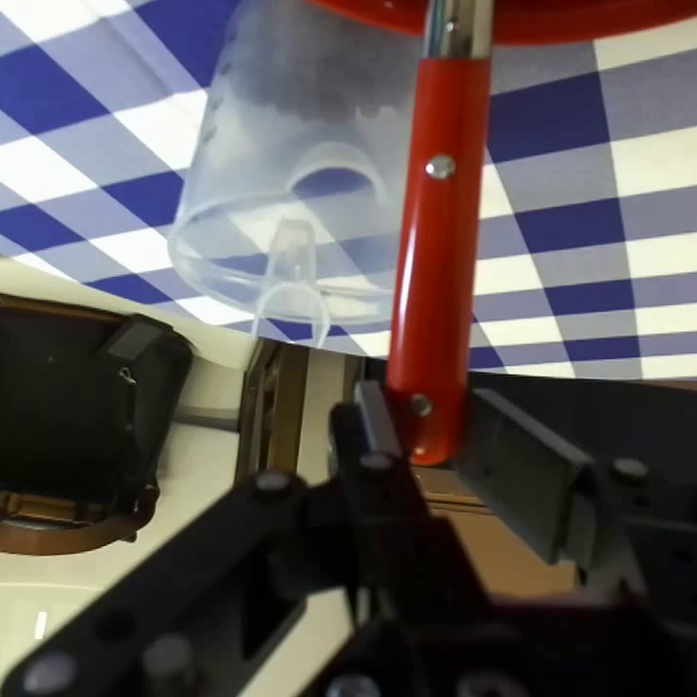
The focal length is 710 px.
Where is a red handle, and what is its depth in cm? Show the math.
Position in the image: (433, 306)
Endpoints: (418, 463), (455, 59)
Apparent size = √((455 - 418)² + (463 - 59)²) = 406 px
Actual size ≈ 8.7 cm
Distance = focal length · actual size / apparent size = 710 · 8.7 / 406 = 15.2 cm
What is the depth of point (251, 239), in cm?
19.2
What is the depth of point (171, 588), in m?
0.096
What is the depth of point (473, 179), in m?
0.153
